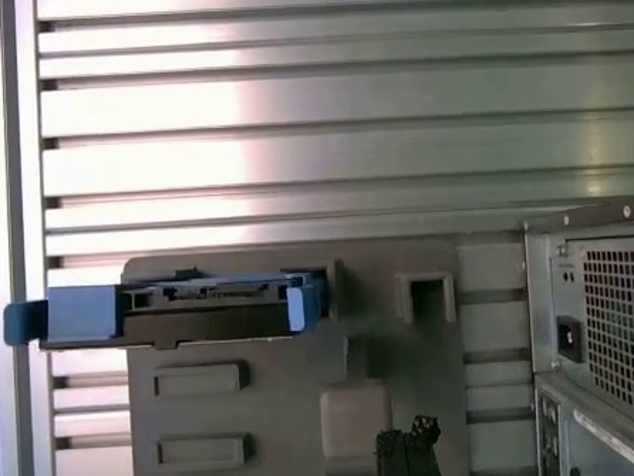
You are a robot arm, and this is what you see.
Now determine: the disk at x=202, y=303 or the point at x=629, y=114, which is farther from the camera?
the point at x=629, y=114
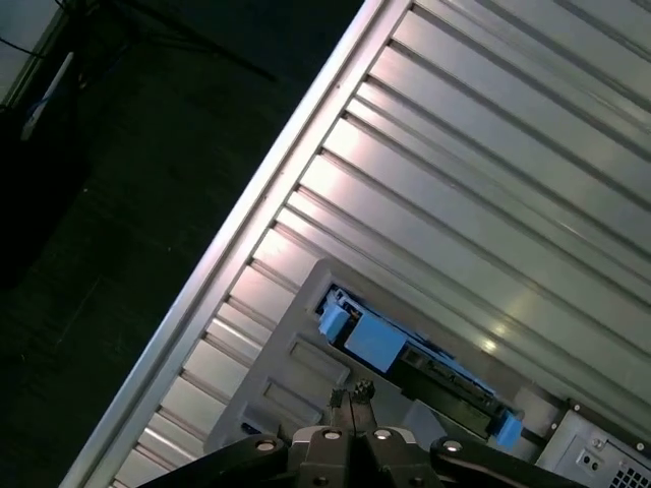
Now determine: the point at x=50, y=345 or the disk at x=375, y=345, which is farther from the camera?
the point at x=50, y=345
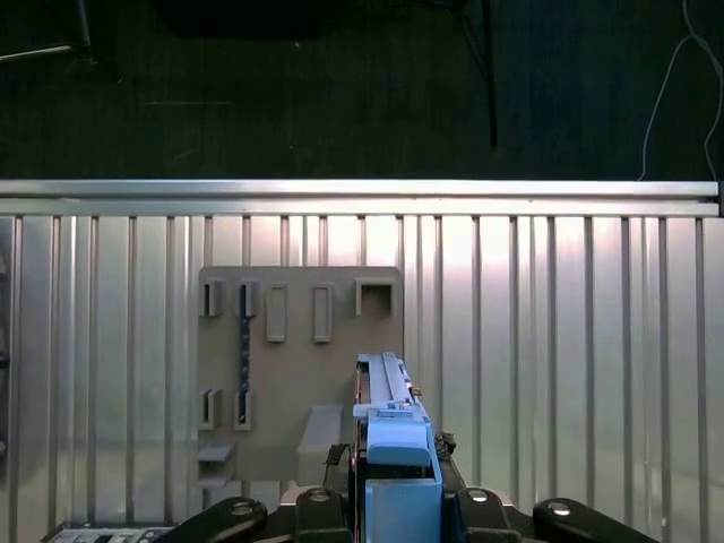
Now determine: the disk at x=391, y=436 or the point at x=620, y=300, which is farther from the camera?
the point at x=620, y=300
